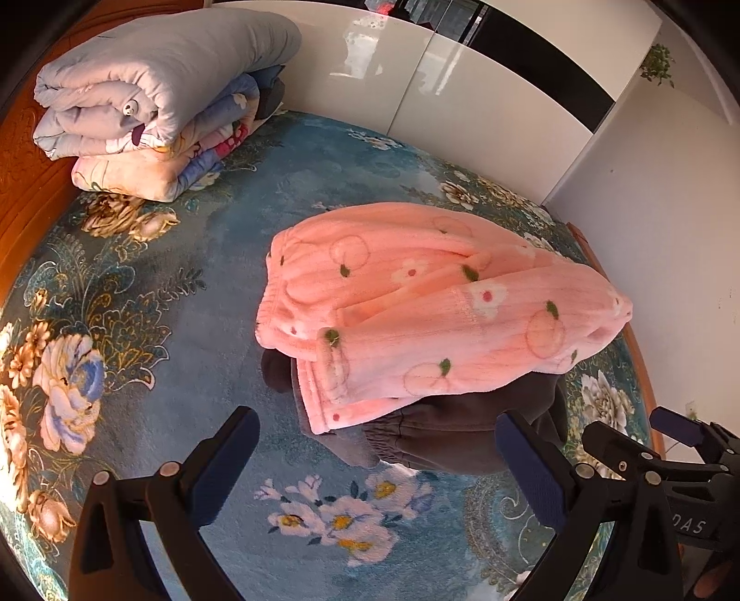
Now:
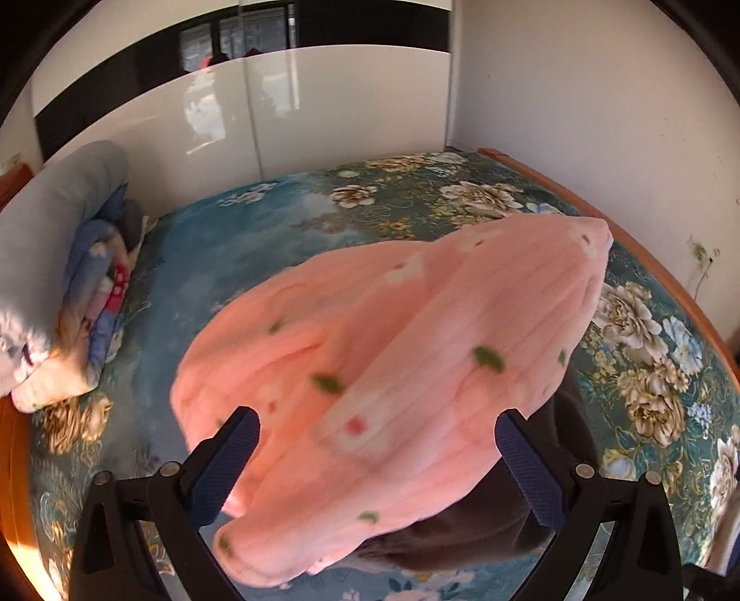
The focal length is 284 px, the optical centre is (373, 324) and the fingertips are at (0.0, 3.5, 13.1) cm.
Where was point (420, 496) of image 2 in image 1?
[481, 369]
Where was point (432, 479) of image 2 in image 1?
[495, 359]
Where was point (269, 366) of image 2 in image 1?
[421, 249]
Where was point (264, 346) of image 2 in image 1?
[429, 236]
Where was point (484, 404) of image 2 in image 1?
[542, 328]
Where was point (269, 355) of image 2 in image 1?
[429, 243]
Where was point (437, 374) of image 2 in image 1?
[529, 299]
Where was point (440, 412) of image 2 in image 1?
[521, 319]
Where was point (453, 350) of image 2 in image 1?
[539, 294]
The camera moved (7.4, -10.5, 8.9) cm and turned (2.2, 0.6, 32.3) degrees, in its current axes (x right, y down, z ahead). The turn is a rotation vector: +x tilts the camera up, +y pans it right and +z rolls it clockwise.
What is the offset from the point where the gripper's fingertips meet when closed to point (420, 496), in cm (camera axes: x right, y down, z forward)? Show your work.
Same point in image 1: (481, 369)
Lens distortion: too large to triangulate
Depth by eye ~ 13.7 cm
Right of the camera ~ 2.6 cm
Down from the camera ~ 9.7 cm
From the fingertips = (right, down, depth) - fingertips = (2.6, 9.7, 13.7) - (0.0, 3.5, 13.1) = (2.6, 6.2, 0.6) cm
Between the fingers? no
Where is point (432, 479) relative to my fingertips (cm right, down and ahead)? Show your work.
Same point in image 1: (495, 359)
Lens distortion: too large to triangulate
Depth by eye ~ 13.6 cm
Right of the camera ~ 3.2 cm
Down from the camera ~ 8.5 cm
From the fingertips = (right, down, depth) - fingertips = (3.2, 8.5, 13.6) - (0.0, 3.5, 13.1) = (3.2, 5.0, 0.5) cm
Between the fingers? no
